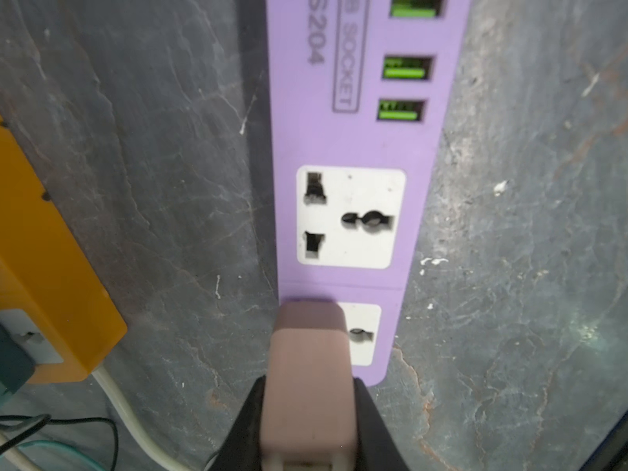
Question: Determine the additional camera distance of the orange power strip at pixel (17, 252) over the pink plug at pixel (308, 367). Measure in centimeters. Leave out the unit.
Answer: 3.3

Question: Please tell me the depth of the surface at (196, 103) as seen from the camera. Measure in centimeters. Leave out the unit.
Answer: 10.3

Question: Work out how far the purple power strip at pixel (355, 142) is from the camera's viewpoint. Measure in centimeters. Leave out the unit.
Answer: 7.6

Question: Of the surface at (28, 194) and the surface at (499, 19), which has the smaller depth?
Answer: surface at (499, 19)

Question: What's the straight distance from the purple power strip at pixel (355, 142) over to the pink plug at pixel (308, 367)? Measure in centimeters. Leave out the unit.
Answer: 6.3

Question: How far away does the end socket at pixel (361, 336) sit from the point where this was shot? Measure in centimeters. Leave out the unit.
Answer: 11.1

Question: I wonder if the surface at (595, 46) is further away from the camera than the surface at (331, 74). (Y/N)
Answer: Y

